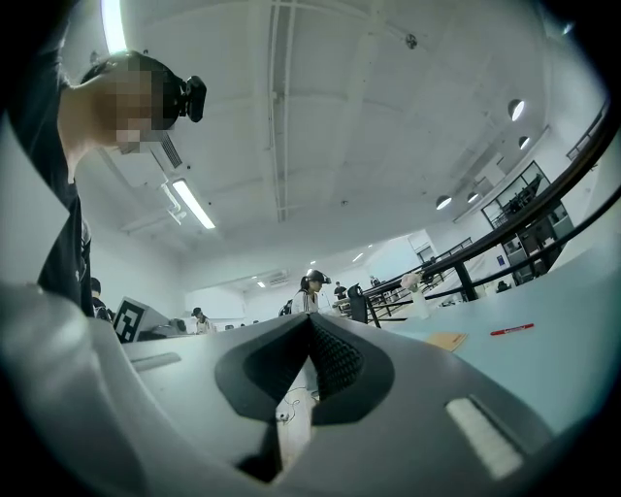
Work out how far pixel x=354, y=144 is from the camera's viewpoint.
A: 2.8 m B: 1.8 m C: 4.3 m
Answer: A: 2.8 m
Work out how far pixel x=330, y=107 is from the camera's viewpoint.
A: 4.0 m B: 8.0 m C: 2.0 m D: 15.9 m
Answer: C: 2.0 m
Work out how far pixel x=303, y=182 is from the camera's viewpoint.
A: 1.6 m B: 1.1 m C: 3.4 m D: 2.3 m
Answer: C: 3.4 m
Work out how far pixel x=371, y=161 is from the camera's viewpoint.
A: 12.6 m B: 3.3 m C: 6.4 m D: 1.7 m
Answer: B: 3.3 m
